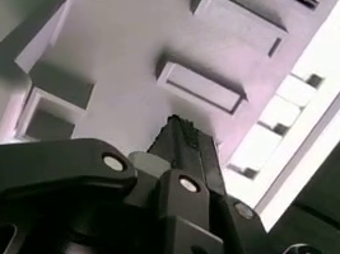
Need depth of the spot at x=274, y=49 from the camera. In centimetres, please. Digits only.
31
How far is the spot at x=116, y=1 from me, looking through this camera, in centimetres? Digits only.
31
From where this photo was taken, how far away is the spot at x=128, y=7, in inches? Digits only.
12
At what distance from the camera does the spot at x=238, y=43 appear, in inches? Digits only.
13
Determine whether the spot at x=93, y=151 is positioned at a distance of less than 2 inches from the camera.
No
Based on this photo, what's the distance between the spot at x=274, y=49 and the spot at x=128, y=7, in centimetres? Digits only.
9
